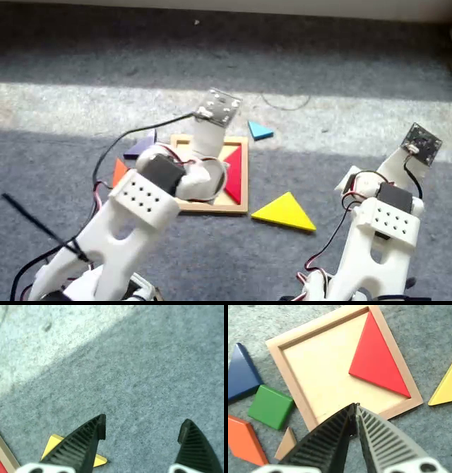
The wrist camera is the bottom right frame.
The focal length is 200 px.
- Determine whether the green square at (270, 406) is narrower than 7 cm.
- Yes.
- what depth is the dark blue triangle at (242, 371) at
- 19.7 cm.
